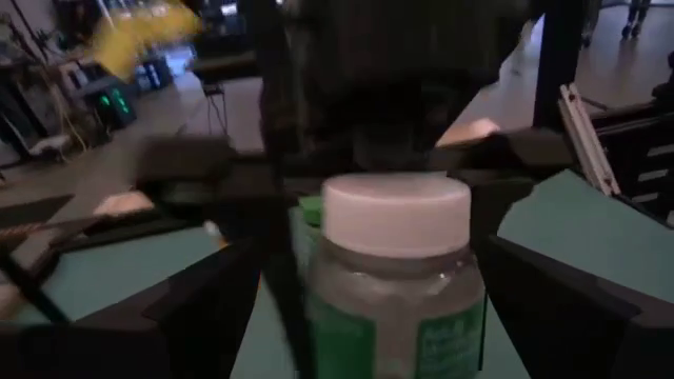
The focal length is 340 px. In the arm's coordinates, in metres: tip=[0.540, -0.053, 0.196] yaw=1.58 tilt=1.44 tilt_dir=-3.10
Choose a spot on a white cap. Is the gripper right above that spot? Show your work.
White cap: at (396, 215)
Going straight down, the gripper lands at: (371, 252)
Offset right in the image ≈ 0.009 m
Offset up in the image ≈ -0.005 m (measured parallel to the ground, though from here the point appears above the landing spot)
Image right, in the arm's axes = (cos(yaw), sin(yaw)) = (cos(1.58), sin(1.58)) = (-0.009, 1.000)
Image up, in the arm's axes = (-sin(yaw), cos(yaw)) = (-1.000, -0.009)
Move = offset right * image right + offset up * image up = 0.009 * (-0.009, 1.000) + (-0.005) * (-1.000, -0.009) = (0.005, 0.009) m
Target = tip + move = (0.540, -0.053) + (0.005, 0.009) = (0.545, -0.044) m
Distance to move = sqrt(0.005^2 + 0.009^2) = 0.010 m
Lined up (within 0.02 m)? 0.010 < 0.02, so yes
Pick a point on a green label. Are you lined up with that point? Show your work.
Green label: at (450, 335)
Going straight down, the gripper lands at: (371, 252)
Offset right in the image ≈ 0.019 m
Offset up in the image ≈ -0.018 m
Image right, in the arm's axes = (cos(yaw), sin(yaw)) = (cos(1.58), sin(1.58)) = (-0.009, 1.000)
Image up, in the arm's axes = (-sin(yaw), cos(yaw)) = (-1.000, -0.009)
Move = offset right * image right + offset up * image up = 0.019 * (-0.009, 1.000) + (-0.018) * (-1.000, -0.009) = (0.018, 0.019) m
Target = tip + move = (0.540, -0.053) + (0.018, 0.019) = (0.558, -0.034) m
Distance to move = sqrt(0.018^2 + 0.019^2) = 0.026 m
Lined up (within 0.02 m)? 0.026 >= 0.02, so no
